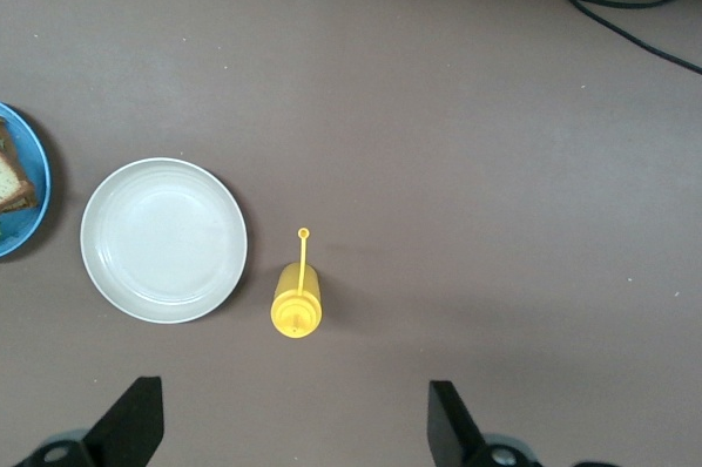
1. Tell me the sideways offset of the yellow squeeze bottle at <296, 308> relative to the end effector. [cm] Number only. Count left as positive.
+1.7
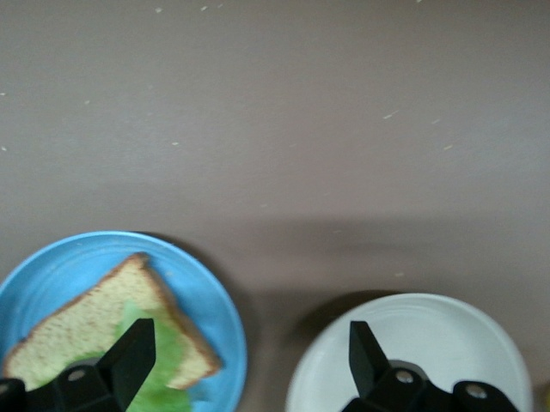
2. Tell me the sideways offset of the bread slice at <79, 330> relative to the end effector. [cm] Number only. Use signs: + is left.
+14.0
